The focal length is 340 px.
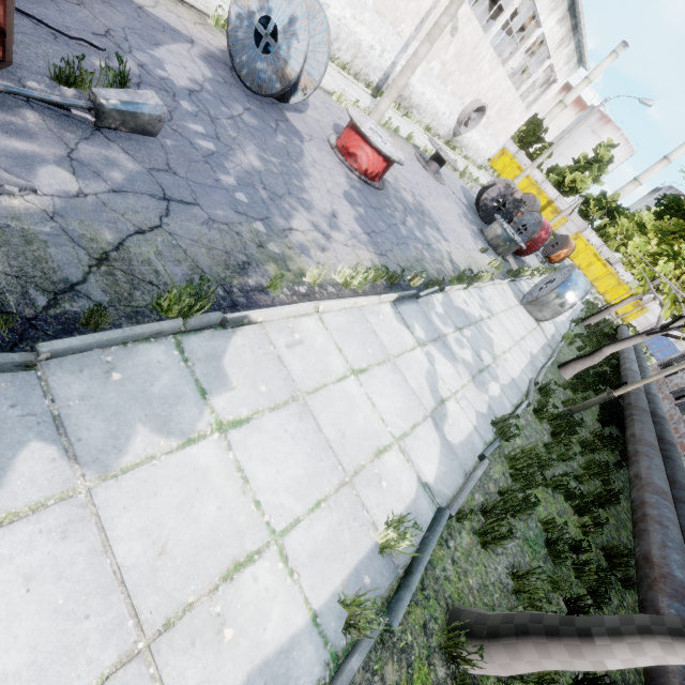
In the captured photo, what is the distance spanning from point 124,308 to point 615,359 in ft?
80.4

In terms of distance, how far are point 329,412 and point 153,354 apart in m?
1.88

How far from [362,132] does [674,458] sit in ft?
36.4

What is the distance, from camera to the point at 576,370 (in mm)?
10766

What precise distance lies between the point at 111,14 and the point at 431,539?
9.24 metres

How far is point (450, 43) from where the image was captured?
18297 mm

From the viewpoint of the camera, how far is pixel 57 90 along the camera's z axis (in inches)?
154

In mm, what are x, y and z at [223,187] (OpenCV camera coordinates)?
(-1745, -2261, 5008)

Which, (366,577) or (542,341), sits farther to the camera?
(542,341)

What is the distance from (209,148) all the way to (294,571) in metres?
5.78

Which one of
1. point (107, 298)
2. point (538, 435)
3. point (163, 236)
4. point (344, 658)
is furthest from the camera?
point (538, 435)

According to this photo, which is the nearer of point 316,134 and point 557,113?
point 316,134

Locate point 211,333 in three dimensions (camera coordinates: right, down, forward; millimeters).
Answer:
(-1333, -93, 3482)

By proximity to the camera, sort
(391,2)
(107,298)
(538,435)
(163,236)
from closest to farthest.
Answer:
1. (107,298)
2. (163,236)
3. (538,435)
4. (391,2)

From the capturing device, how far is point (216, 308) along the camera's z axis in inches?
146

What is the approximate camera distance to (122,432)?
8.25ft

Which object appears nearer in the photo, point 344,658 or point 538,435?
point 344,658

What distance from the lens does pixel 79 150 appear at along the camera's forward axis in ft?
12.2

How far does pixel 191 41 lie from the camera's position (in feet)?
23.6

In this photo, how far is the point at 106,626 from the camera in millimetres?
1945

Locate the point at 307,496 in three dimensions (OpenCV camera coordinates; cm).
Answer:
(-32, 142, 316)

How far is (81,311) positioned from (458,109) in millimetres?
27903

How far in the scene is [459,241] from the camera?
40.2ft
